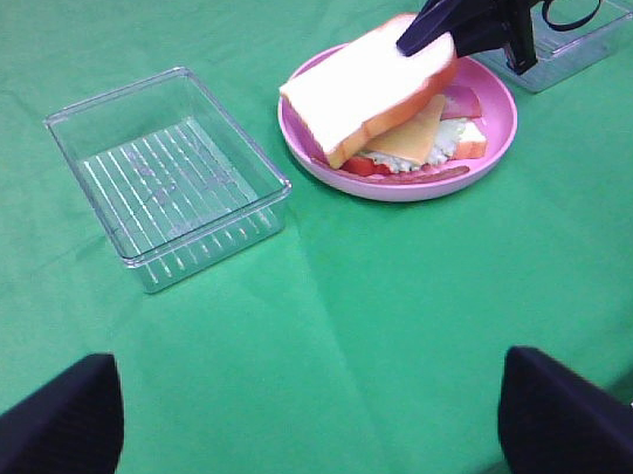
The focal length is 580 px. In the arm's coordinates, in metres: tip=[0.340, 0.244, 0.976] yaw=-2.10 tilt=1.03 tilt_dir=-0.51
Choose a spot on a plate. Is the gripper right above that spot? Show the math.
Plate: at (487, 141)
Spot straight below the gripper: below the image
Gap right in the image ≈ 0.155 m
Gap up in the image ≈ 0.327 m
Image right, in the arm's axes = (cos(yaw), sin(yaw)) = (cos(-2.10), sin(-2.10)) = (-0.505, -0.863)
Image up, in the arm's axes = (-sin(yaw), cos(yaw)) = (0.863, -0.505)
Move = gap right * image right + gap up * image up = 0.155 * (-0.505, -0.863) + 0.327 * (0.863, -0.505) = (0.204, -0.299) m
New position = tip + move = (0.340, 0.244) + (0.204, -0.299) = (0.544, -0.055) m
Distance to move = sqrt(0.204^2 + (-0.299)^2) = 0.362 m
Lined up (within 0.02 m)? 0.362 >= 0.02, so no
